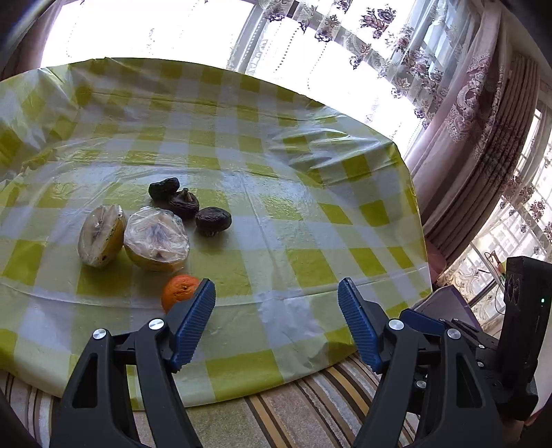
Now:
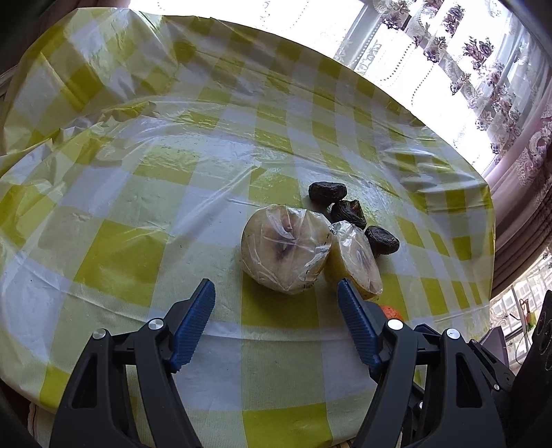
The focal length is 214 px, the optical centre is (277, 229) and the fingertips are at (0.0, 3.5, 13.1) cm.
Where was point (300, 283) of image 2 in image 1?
[96, 256]
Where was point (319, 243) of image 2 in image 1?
[111, 226]
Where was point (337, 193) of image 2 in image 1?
[164, 186]
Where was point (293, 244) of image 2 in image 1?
[99, 230]
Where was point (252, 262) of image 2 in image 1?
[80, 249]
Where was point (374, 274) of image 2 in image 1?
[169, 246]
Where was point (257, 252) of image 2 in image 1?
[83, 241]
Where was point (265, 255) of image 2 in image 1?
[87, 243]
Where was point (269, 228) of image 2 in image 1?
[91, 223]
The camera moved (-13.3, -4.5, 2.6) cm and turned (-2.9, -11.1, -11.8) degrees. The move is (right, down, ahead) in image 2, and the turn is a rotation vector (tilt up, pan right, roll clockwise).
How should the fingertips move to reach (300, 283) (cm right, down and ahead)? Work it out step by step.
Same point in image 1: (96, 256)
Lens distortion: too large to triangulate
Estimated depth ~ 12.9 cm
Right of the camera = (x - centre x) * depth / focal length = (300 - 277) * 12.9 / 214 = 1.4 cm
Down from the camera = (y - centre y) * depth / focal length = (283 - 229) * 12.9 / 214 = 3.3 cm
Offset = (right, down, depth) - fingertips = (1.4, 3.3, 12.9) - (0.0, 3.5, 13.1) = (1.4, -0.2, -0.2) cm
Between the fingers? yes
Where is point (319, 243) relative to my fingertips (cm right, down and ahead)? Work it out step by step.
Same point in image 1: (111, 226)
Lens distortion: too large to triangulate
Estimated depth ~ 13.8 cm
Right of the camera = (x - centre x) * depth / focal length = (319 - 277) * 13.8 / 214 = 2.7 cm
Down from the camera = (y - centre y) * depth / focal length = (243 - 229) * 13.8 / 214 = 0.9 cm
Offset = (right, down, depth) - fingertips = (2.7, 0.9, 13.8) - (0.0, 3.5, 13.1) = (2.7, -2.6, 0.7) cm
Between the fingers? no
